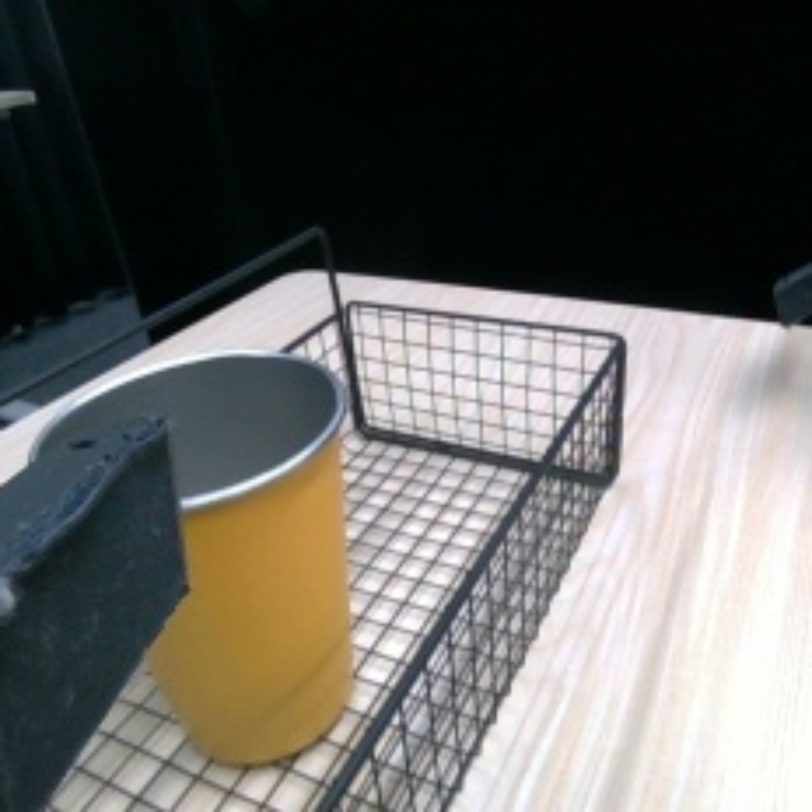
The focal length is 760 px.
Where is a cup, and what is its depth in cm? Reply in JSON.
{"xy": [243, 565], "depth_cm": 19.1}
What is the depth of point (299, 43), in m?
1.496
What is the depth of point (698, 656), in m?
0.275
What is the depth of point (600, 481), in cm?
36.8
